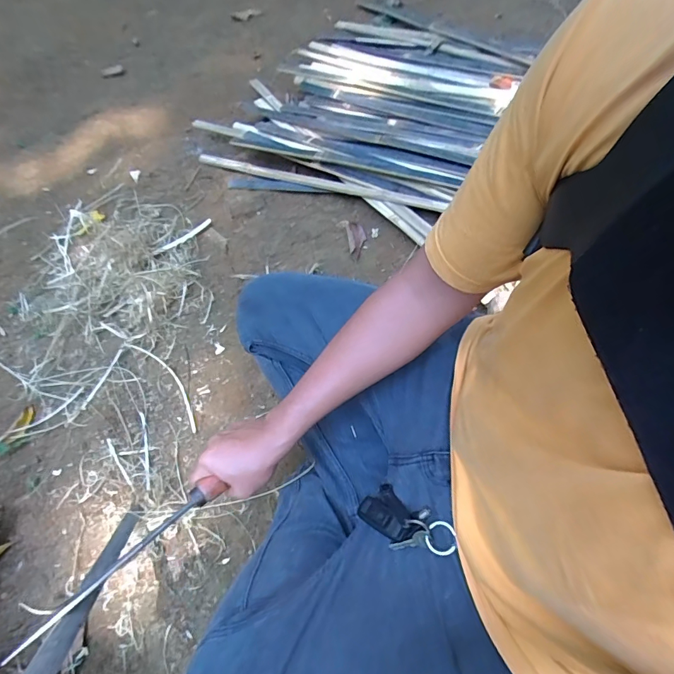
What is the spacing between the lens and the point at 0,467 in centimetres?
82.1

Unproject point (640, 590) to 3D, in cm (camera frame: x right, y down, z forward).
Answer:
(14.6, 12.2, 20.2)

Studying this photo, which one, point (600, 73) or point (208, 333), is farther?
point (208, 333)

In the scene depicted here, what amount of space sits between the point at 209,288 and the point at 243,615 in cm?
66.0

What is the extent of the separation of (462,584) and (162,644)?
0.504 metres

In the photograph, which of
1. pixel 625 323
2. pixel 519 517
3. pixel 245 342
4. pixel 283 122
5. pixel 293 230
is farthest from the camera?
pixel 283 122

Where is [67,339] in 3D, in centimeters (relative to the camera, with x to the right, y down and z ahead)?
(-60.8, 0.5, 94.6)

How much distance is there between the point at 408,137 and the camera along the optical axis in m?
1.046

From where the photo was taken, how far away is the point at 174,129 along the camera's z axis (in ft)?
4.304

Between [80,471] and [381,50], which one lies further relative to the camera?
[381,50]

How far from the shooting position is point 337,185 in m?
1.008

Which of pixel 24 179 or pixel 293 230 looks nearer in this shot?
pixel 293 230

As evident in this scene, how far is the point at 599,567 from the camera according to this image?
0.228 m

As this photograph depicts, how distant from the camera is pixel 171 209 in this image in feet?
3.653

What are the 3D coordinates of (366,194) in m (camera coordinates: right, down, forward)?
(0.068, -0.332, 0.973)

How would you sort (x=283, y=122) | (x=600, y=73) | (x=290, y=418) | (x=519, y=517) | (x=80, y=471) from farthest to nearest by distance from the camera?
(x=283, y=122)
(x=80, y=471)
(x=290, y=418)
(x=519, y=517)
(x=600, y=73)

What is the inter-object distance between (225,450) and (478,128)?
3.076 feet

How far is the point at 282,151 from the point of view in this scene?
1.085 m

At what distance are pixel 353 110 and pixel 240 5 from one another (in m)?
1.029

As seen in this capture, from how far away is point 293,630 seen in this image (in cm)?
44.3

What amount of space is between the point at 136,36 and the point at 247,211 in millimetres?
1257

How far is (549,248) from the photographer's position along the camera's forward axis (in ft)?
0.844

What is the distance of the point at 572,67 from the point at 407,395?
1.226 ft
